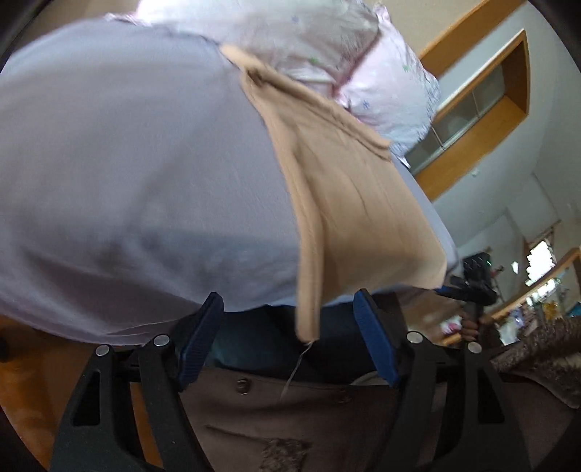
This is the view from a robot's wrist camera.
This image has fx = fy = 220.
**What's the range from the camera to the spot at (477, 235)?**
2.504 metres

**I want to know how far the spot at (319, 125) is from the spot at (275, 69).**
0.247 metres

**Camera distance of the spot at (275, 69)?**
0.379 metres

